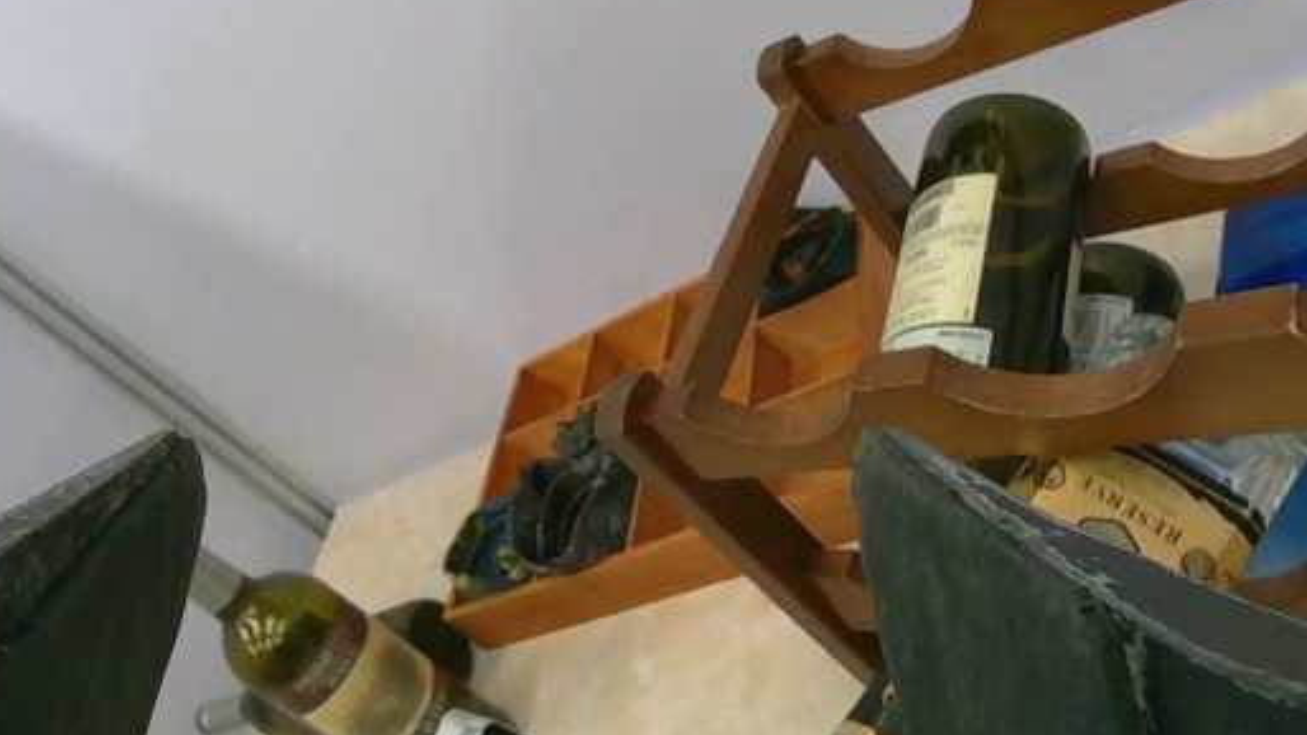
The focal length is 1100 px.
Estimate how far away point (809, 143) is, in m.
0.520
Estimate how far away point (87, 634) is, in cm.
10.9
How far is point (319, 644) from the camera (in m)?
0.639
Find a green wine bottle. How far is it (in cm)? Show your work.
Pixel: (987, 265)
Opposite edges: (909, 215), (1080, 243)
Apparent span = sqrt((1080 - 909)^2 + (243 - 215)^2) = 173 px
Real span: about 7.0 cm
Distance from the camera = focal length * real span / apparent span = 1100 * 7.0 / 173 = 44.5 cm
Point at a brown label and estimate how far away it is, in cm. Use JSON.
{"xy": [1107, 494], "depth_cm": 31.9}
